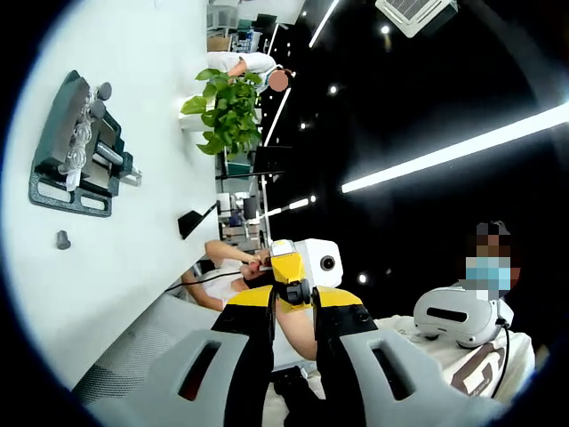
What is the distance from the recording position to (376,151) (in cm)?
263.9

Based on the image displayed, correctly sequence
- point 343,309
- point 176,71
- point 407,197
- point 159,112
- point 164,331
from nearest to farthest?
point 343,309 < point 164,331 < point 159,112 < point 176,71 < point 407,197

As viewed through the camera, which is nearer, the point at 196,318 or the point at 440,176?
the point at 196,318

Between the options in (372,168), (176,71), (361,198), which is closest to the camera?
(176,71)

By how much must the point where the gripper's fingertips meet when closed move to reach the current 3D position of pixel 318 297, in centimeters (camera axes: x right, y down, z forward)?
(1.1, -1.0, -2.4)

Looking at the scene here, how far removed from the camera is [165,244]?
38.5 cm

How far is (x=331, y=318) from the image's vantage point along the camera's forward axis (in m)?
0.070

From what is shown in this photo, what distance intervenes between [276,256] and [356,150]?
3.236m

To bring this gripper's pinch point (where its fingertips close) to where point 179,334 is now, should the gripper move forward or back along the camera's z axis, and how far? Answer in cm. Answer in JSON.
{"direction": "forward", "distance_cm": 11.3}

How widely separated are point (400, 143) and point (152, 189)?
2.760 metres

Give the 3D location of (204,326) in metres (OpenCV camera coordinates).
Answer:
(-0.166, 0.231, 0.280)

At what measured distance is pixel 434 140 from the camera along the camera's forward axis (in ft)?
5.662

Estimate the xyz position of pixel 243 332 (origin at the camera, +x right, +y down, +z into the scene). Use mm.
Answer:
(-20, 51, 63)

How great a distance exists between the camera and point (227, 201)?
485.6 centimetres

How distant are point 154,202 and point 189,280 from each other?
0.597 metres

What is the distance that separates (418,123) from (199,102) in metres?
2.516

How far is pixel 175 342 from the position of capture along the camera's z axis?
20.6 cm

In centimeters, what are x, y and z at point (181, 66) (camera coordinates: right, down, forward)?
(-38.0, -48.8, 43.2)

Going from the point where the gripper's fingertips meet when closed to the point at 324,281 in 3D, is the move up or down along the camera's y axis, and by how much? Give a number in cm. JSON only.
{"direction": "down", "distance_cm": 4.4}

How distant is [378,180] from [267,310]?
107.48 inches

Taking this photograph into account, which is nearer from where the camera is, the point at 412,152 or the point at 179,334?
the point at 179,334

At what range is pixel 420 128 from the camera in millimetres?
1867

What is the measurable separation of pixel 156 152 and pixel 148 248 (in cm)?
22.4

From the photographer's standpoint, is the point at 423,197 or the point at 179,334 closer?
the point at 179,334

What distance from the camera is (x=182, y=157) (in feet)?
1.957

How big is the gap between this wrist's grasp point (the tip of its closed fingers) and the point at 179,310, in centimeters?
32.6

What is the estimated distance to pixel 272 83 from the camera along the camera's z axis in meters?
1.303
